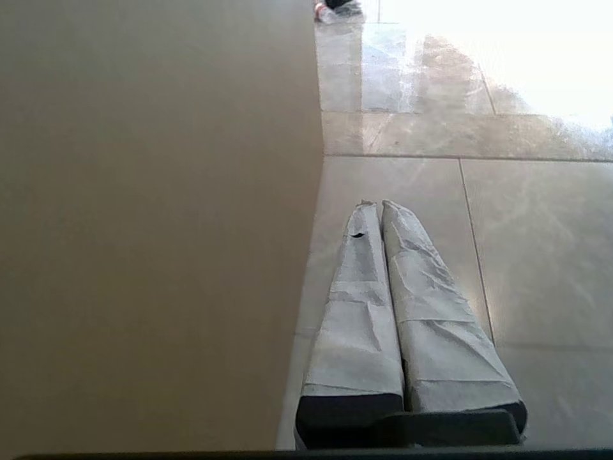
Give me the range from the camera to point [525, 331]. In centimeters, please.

79.9

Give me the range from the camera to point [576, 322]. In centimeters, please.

80.0

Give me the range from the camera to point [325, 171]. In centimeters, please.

121.5

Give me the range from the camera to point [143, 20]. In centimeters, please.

27.4

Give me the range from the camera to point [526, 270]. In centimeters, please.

90.2

